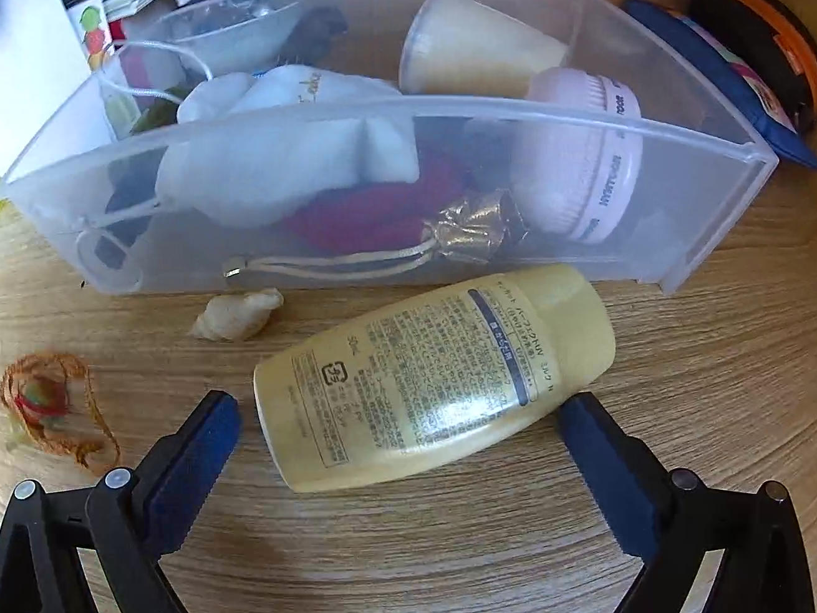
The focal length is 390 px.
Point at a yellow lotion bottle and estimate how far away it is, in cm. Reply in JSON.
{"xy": [435, 374], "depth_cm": 9.1}
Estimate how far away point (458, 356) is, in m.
0.093
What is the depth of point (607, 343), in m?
0.100
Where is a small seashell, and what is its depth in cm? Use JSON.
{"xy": [239, 314], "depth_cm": 11.5}
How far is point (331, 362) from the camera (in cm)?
9.5
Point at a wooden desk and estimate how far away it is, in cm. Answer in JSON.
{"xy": [466, 562], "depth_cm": 8.7}
